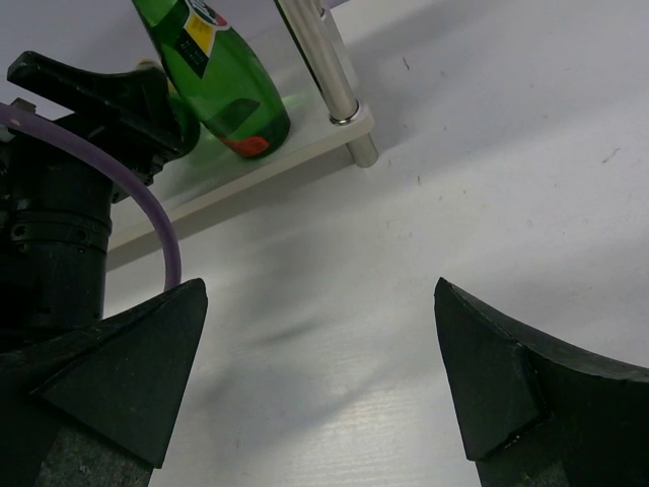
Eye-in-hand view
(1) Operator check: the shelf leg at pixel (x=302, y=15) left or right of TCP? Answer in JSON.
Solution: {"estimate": "left"}
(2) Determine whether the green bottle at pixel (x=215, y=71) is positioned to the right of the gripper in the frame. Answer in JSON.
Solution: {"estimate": false}
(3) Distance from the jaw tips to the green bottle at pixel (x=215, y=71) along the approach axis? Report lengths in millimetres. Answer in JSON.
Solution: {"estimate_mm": 193}
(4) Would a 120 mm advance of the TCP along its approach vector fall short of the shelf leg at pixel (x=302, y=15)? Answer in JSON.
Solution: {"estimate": true}
